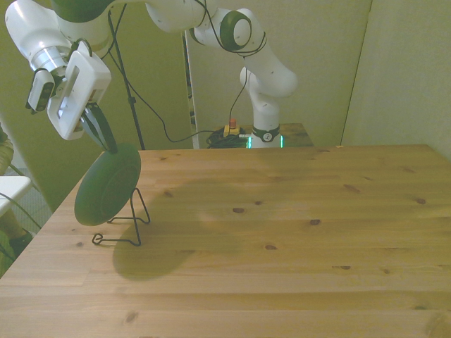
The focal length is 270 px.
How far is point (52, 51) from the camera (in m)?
0.507
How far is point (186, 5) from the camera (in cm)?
67.5
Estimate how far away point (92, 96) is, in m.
0.516
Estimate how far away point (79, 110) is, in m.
0.522
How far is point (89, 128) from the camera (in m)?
0.531
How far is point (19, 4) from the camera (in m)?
0.518
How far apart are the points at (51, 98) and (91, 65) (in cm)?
14.0
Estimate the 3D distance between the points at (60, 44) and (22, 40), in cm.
6.4
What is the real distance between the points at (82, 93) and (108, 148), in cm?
10.7
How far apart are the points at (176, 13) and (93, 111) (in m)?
0.333
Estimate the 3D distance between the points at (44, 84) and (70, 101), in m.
0.052
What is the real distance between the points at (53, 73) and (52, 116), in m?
0.104
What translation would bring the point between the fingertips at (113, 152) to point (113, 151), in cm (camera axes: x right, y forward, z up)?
0.3, -0.8, 0.2
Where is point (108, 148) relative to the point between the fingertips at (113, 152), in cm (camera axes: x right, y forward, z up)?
-0.5, -1.3, 0.7
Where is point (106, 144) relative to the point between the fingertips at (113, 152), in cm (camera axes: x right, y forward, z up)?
-1.0, -1.3, 1.4
